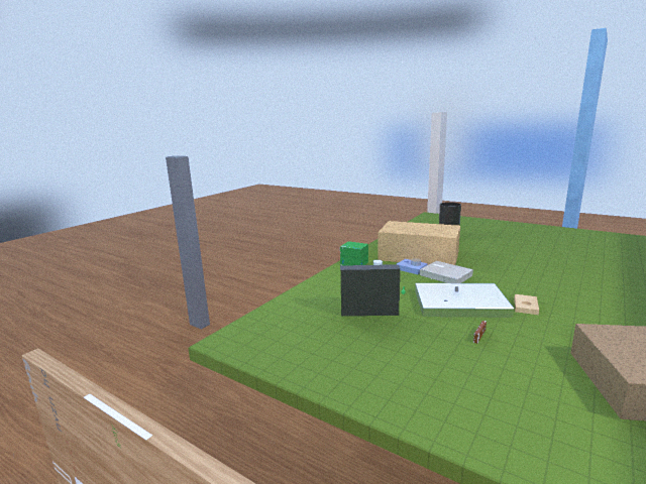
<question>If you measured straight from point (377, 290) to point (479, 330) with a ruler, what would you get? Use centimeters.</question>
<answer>20.6</answer>
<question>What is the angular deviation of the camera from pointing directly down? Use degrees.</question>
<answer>72</answer>
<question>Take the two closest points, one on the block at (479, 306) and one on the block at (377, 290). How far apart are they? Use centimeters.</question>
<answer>4.8</answer>
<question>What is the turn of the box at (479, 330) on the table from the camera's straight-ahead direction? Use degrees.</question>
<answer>35</answer>
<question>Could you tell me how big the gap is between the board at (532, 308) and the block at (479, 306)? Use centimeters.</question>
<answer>1.3</answer>
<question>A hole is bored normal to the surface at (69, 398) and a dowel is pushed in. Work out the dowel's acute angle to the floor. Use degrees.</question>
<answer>0</answer>
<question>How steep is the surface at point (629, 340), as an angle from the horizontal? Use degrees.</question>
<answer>0</answer>
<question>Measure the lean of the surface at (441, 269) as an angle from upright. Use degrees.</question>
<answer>88</answer>
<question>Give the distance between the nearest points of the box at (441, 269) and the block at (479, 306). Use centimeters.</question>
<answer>3.2</answer>
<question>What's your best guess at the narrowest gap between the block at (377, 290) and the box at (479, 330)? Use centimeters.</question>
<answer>15.8</answer>
